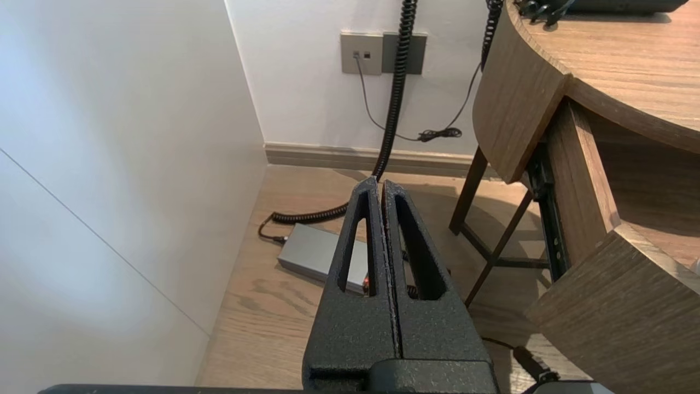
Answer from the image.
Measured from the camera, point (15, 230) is 12.8 inches away.
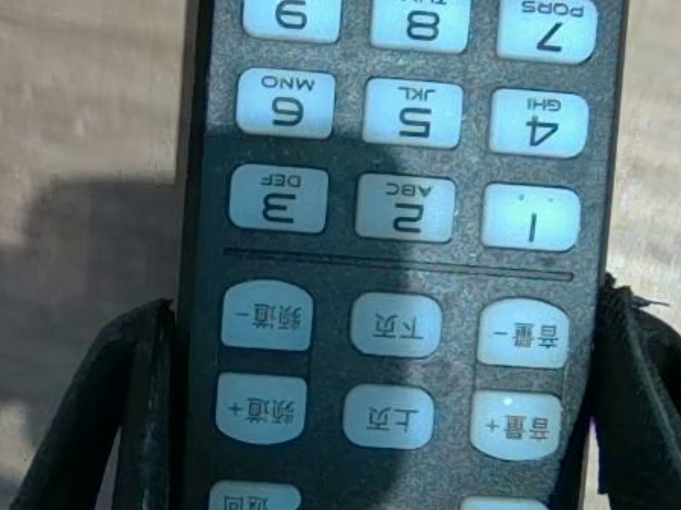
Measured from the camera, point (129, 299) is 5.7 inches away.
